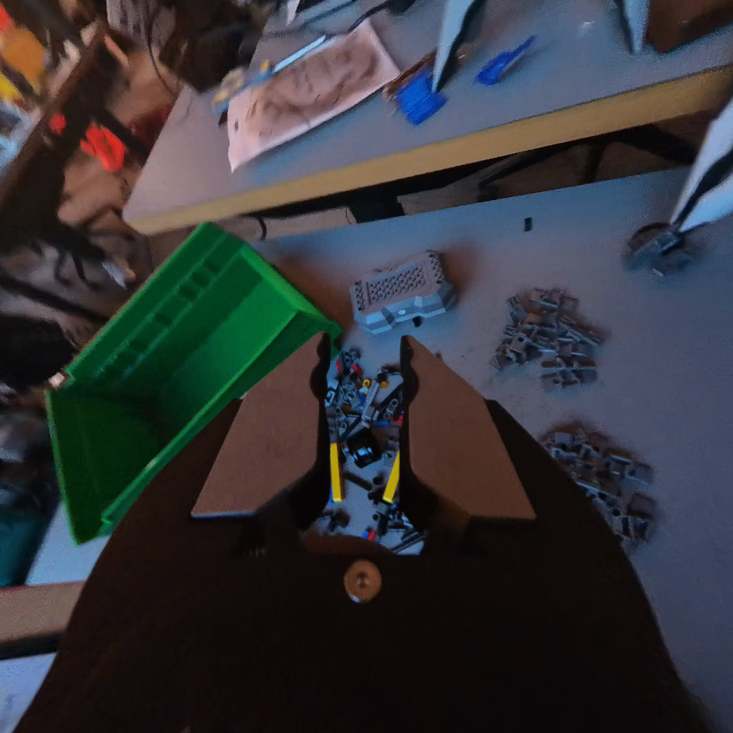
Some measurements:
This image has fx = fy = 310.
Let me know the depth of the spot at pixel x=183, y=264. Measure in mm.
372 millimeters.
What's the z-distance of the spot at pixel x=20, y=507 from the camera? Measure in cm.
140 centimeters.
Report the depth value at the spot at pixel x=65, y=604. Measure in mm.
238 millimeters.
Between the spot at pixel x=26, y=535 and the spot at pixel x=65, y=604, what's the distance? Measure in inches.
66 inches.
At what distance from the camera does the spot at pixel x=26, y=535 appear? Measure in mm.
1293 millimeters.
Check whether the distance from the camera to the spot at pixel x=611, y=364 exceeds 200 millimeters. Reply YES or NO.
YES.
